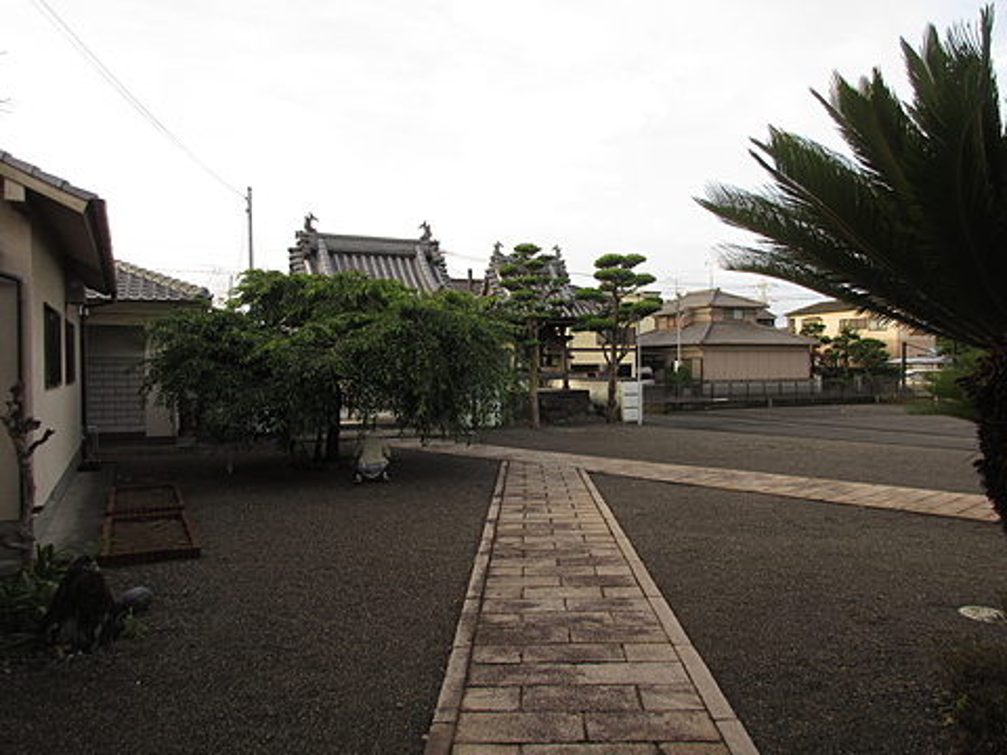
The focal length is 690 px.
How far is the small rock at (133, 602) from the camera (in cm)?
467.6
